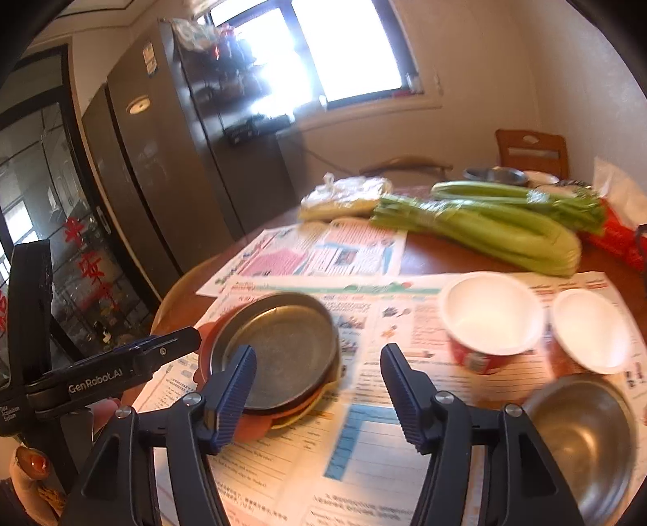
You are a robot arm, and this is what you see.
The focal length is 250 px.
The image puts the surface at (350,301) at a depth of 322mm.
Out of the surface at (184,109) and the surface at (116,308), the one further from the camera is the surface at (116,308).
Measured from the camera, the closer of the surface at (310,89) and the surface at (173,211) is the surface at (173,211).
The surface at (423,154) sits 1174mm from the camera.
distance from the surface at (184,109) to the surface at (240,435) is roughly 1000mm
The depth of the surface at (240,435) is 161mm.
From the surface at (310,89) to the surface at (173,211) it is 997mm.
